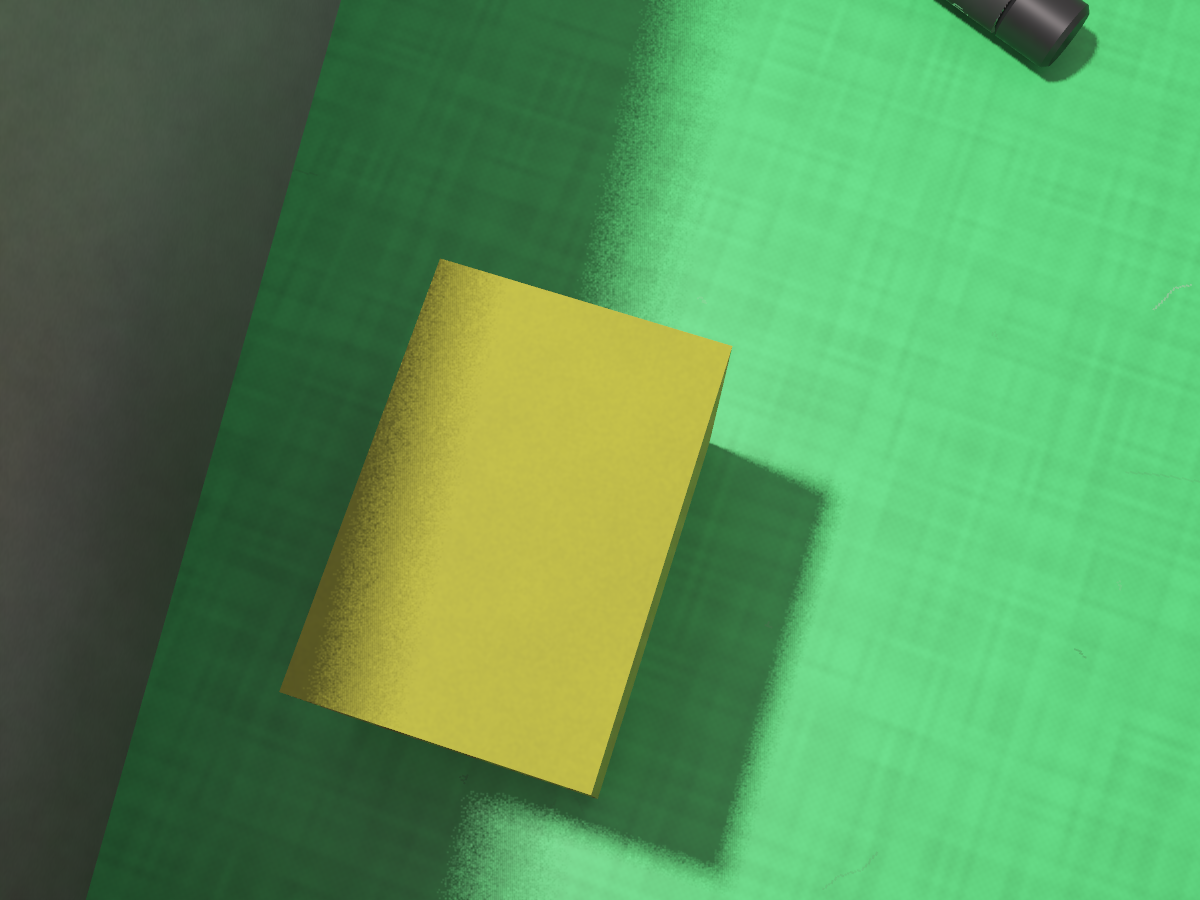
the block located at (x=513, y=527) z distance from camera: 19 cm
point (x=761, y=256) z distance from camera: 25 cm
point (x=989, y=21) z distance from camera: 26 cm
